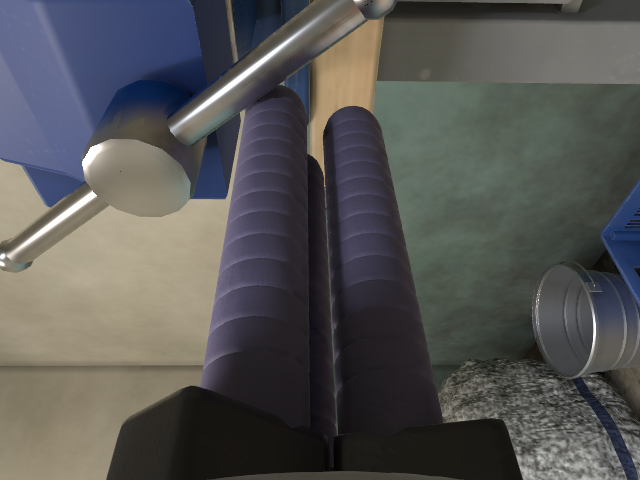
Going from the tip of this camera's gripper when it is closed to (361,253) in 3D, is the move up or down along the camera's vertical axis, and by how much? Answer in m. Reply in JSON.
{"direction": "down", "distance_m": 0.036}

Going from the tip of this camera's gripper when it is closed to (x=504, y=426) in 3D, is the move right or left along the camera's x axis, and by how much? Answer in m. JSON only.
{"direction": "right", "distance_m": 0.029}

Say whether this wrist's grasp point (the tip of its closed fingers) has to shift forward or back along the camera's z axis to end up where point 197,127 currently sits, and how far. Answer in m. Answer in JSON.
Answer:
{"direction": "back", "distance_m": 0.020}

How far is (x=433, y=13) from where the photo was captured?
29.1 cm

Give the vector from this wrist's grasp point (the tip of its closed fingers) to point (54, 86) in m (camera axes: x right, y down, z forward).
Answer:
(-0.078, -0.013, 0.001)

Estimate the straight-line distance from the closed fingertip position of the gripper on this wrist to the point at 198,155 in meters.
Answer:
0.03

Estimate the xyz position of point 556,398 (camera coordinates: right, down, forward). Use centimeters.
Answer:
(64.2, 43.0, 122.4)

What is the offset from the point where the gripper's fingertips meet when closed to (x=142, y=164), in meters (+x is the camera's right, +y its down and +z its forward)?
(-0.042, 0.014, -0.020)

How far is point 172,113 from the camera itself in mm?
120

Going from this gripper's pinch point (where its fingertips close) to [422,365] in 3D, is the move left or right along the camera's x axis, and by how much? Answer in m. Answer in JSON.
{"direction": "right", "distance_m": 0.020}

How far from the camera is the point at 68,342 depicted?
1.72 meters

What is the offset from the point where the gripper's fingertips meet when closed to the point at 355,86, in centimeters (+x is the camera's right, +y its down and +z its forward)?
(2.4, -5.3, 11.9)

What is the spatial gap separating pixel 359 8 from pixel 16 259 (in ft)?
0.46

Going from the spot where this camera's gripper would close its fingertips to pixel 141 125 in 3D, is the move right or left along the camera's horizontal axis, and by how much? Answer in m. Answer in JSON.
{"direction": "left", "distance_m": 0.042}

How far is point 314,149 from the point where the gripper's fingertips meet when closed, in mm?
154

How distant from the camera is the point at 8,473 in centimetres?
159.5

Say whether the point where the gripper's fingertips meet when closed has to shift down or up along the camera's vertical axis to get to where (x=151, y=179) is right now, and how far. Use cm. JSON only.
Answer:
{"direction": "down", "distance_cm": 1.7}

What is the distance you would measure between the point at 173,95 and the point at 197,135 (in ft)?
0.06

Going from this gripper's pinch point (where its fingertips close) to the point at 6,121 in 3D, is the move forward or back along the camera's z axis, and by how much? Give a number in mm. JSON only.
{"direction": "forward", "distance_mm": 25}

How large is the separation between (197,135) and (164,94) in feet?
0.06
